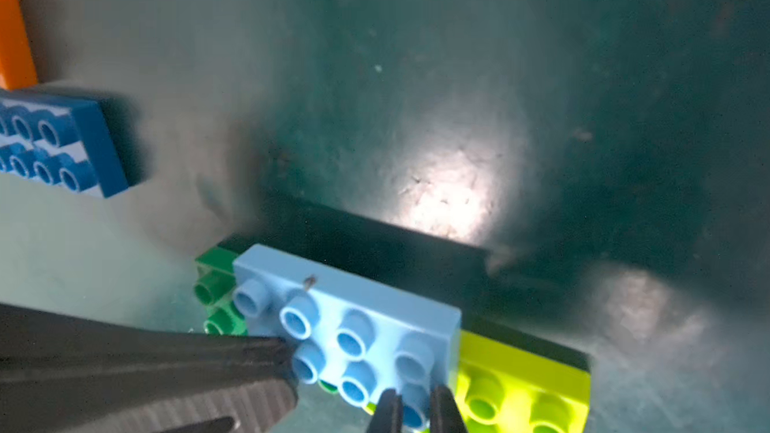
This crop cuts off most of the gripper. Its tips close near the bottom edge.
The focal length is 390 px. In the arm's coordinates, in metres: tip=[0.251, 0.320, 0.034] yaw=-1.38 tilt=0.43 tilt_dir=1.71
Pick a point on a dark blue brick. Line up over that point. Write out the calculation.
Dark blue brick: at (47, 140)
Where the gripper would land: (402, 415)
Gap right in the image ~ -0.136 m
Gap up in the image ~ 0.046 m
Image right, in the arm's axes = (cos(yaw), sin(yaw)) = (cos(-1.38), sin(-1.38)) = (0.190, -0.982)
Image up, in the arm's axes = (-sin(yaw), cos(yaw)) = (0.982, 0.190)
Move = gap right * image right + gap up * image up = -0.136 * (0.190, -0.982) + 0.046 * (0.982, 0.190) = (0.019, 0.142) m
New position = tip + move = (0.251, 0.320) + (0.019, 0.142) = (0.270, 0.462) m
Length of the move = sqrt(0.019**2 + 0.142**2) = 0.143 m
Lined up before the move (within 0.02 m)? 0.143 >= 0.02, so no
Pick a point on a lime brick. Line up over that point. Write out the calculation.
Lime brick: at (521, 404)
Where the gripper would land: (402, 415)
Gap right in the image ~ 0.026 m
Gap up in the image ~ 0.002 m
Image right, in the arm's axes = (cos(yaw), sin(yaw)) = (cos(-1.38), sin(-1.38)) = (0.190, -0.982)
Image up, in the arm's axes = (-sin(yaw), cos(yaw)) = (0.982, 0.190)
Move = gap right * image right + gap up * image up = 0.026 * (0.190, -0.982) + 0.002 * (0.982, 0.190) = (0.007, -0.025) m
New position = tip + move = (0.251, 0.320) + (0.007, -0.025) = (0.258, 0.295) m
Length of the move = sqrt(0.007**2 + (-0.025)**2) = 0.026 m
Lined up before the move (within 0.02 m)? 0.026 >= 0.02, so no
